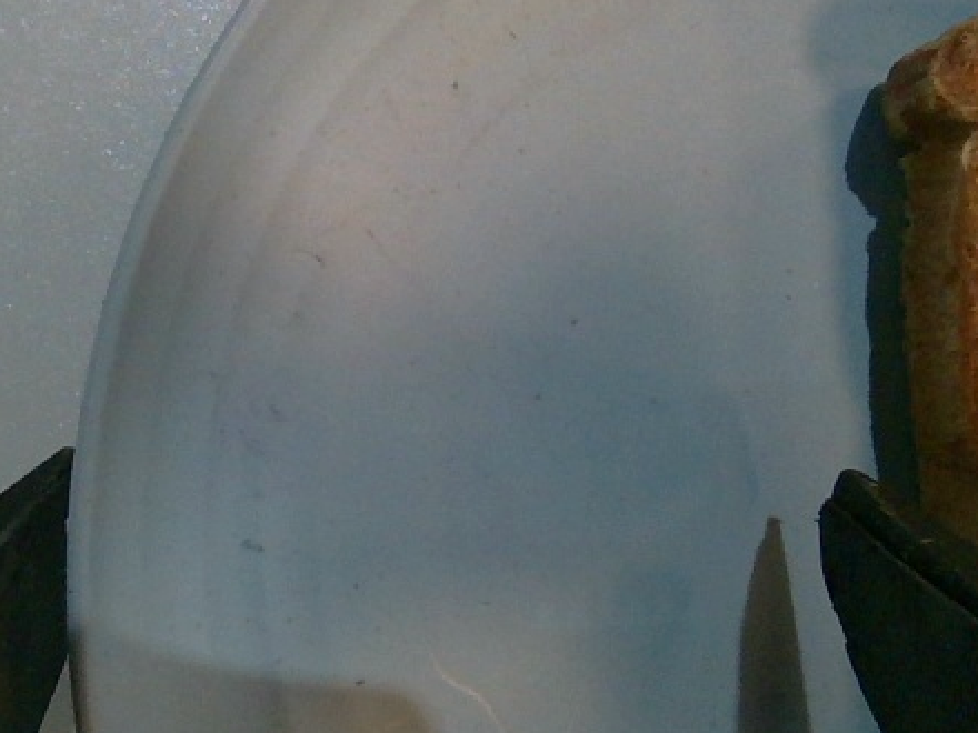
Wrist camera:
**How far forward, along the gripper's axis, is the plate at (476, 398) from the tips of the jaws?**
Looks like 9 millimetres.

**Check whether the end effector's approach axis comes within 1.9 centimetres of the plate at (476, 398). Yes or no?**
yes

